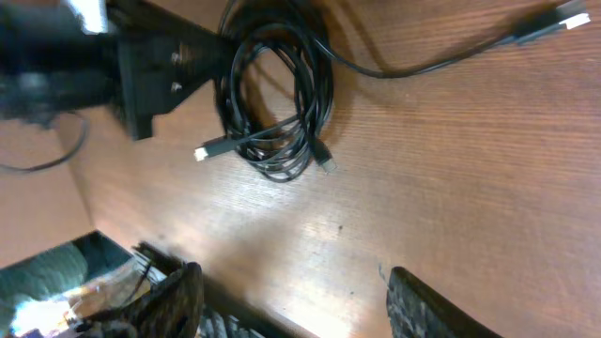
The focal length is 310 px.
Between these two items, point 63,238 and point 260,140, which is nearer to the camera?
point 260,140

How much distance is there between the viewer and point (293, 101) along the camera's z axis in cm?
23.4

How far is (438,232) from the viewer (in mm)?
192

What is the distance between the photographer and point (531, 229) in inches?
6.19

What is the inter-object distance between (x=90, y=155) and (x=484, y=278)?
0.723m

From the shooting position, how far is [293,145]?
240 millimetres

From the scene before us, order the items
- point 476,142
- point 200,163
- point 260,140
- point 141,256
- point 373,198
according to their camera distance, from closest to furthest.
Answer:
point 476,142
point 373,198
point 260,140
point 200,163
point 141,256

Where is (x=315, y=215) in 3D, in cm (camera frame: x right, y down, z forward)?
(1.5, 4.0, 25.9)

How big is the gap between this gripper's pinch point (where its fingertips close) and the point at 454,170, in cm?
12.4

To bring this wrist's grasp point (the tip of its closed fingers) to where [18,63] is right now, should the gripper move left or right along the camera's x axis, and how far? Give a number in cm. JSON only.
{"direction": "left", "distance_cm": 13.3}

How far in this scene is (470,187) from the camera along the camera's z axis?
0.171m

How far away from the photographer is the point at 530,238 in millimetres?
159

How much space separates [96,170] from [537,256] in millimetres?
746

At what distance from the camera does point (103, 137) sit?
55.0 centimetres

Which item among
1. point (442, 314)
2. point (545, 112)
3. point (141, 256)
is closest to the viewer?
point (442, 314)

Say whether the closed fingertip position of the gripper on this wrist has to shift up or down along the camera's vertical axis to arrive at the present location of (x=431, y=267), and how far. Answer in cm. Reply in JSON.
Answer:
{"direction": "down", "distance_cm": 3.1}

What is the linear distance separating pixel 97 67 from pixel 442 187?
0.209 meters

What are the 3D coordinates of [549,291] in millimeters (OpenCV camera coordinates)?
(134, 66, 161)

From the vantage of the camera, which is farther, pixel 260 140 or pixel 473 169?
pixel 260 140

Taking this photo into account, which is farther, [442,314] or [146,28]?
[146,28]

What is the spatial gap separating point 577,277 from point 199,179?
341mm

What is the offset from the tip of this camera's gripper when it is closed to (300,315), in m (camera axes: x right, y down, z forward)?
(0.004, 0.122, 0.227)

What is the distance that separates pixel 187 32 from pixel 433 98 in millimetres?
158

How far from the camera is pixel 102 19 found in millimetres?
161

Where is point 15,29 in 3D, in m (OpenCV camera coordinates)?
(-0.135, -0.066, 0.145)

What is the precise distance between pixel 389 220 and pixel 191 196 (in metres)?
0.274

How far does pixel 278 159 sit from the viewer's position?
0.257 metres
